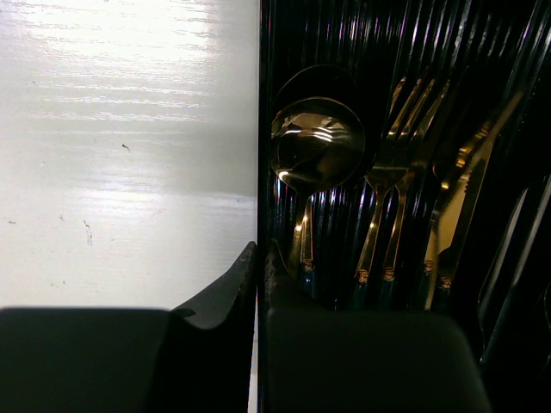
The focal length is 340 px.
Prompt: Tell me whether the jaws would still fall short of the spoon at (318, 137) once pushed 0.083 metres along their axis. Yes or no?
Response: No.

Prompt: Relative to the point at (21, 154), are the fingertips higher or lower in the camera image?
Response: Lower.

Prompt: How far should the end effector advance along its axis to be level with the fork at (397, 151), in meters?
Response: 0.040

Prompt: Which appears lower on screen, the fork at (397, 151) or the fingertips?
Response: The fingertips.

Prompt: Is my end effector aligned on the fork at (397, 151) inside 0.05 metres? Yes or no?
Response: No.

